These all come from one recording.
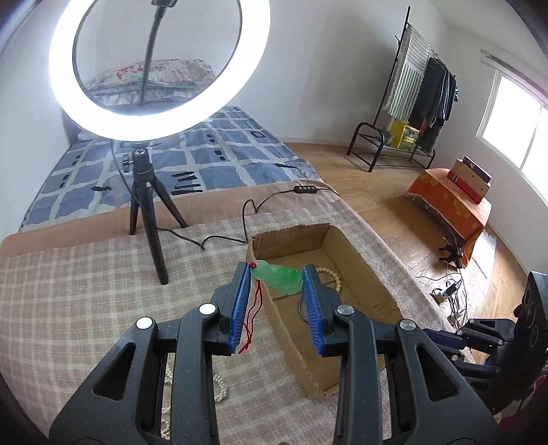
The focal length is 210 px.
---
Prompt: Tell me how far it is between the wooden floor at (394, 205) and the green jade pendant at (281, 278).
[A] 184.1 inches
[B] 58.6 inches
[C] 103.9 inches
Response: B

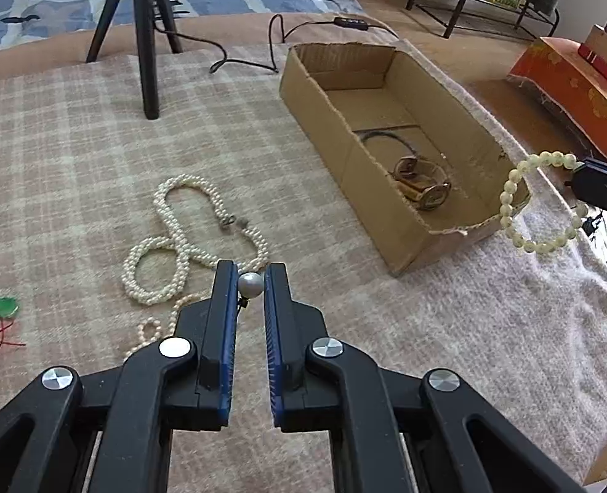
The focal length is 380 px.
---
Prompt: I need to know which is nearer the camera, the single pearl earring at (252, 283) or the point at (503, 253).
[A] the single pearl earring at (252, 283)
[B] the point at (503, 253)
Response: A

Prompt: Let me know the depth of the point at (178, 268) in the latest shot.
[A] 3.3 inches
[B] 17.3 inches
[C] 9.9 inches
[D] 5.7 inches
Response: C

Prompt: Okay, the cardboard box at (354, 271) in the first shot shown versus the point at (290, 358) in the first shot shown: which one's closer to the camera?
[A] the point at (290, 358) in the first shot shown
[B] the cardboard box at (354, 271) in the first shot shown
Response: A

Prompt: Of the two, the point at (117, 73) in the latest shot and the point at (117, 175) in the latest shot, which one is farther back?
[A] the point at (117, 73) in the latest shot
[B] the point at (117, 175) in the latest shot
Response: A

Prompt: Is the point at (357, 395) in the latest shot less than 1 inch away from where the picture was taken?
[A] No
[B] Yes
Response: A

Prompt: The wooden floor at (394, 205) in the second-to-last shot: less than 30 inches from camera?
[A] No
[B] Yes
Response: A

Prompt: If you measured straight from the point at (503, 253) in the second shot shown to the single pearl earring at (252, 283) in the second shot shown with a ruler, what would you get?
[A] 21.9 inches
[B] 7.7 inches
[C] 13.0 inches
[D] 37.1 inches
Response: C

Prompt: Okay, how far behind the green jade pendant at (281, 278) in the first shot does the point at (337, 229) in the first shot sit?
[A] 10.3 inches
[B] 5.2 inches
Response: A

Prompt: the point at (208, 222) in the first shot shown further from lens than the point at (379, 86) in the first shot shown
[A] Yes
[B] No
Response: B

